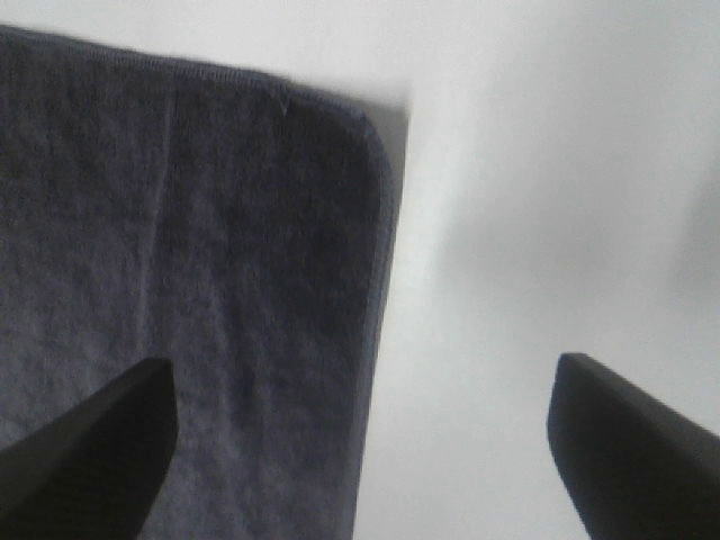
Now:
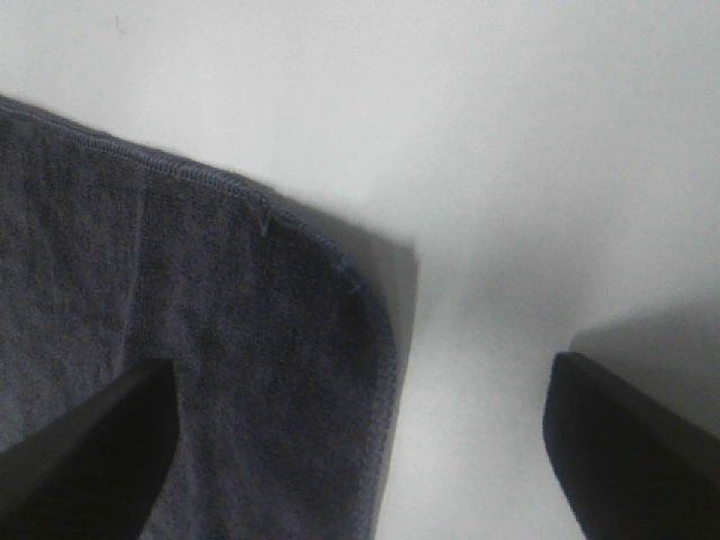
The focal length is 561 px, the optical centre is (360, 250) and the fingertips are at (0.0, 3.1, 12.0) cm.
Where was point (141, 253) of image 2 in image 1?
[171, 147]
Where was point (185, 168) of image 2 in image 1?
[210, 69]
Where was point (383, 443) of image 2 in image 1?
[384, 265]
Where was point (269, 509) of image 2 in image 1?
[292, 344]
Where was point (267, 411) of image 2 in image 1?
[288, 262]
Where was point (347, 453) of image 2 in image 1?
[356, 280]
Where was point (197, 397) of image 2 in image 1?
[225, 264]
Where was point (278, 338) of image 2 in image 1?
[296, 200]
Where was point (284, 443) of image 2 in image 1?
[303, 286]
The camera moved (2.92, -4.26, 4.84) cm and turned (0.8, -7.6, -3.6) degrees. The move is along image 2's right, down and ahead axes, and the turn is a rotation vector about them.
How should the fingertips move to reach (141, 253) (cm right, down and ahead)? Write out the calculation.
Same point in image 1: (171, 147)
Lens distortion: small
Without the rotation = (171, 147) rotated by (-0.8, 7.6, 3.6) degrees = (257, 149)
Disparity in x = 257 − 141 = 116 px
Pixels from centre = 257 − 360 = -103 px
Depth = (focal length × move right − pixels from centre × move ahead) ÷ disparity = (561 × 2.92 − (-103) × 4.84) ÷ 116 = (1638.12 − (-498.52)) ÷ 116 = 2136.64 ÷ 116 = 18.4 cm
Right of the camera = (x − centre x) × depth ÷ focal length = (141 − 360) × 18.4 ÷ 561 = -7.2 cm
Down from the camera = (y − centre y) × depth ÷ focal length = (253 − 250) × 18.4 ÷ 561 = 0.1 cm
Offset = (right, down, depth) − fingertips = (-7.2, 0.1, 18.4) − (0.0, 3.1, 12.0) = (-7.2, -3.0, 6.4) cm
Between the fingers? no
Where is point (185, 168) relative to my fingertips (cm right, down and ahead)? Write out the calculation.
Same point in image 1: (210, 69)
Lens distortion: small
Without the rotation = (210, 69) rotated by (-0.8, 7.6, 3.6) degrees = (299, 75)
Disparity in x = 299 − 185 = 114 px
Pixels from centre = 299 − 360 = -61 px
Depth = (focal length × move right − pixels from centre × move ahead) ÷ disparity = (561 × 2.92 − (-61) × 4.84) ÷ 114 = (1638.12 − (-295.24)) ÷ 114 = 1933.36 ÷ 114 = 17.0 cm
Right of the camera = (x − centre x) × depth ÷ focal length = (185 − 360) × 17.0 ÷ 561 = -5.3 cm
Down from the camera = (y − centre y) × depth ÷ focal length = (168 − 250) × 17.0 ÷ 561 = -2.5 cm
Offset = (right, down, depth) − fingertips = (-5.3, -2.5, 17.0) − (0.0, 3.1, 12.0) = (-5.3, -5.6, 5.0) cm
Between the fingers? no
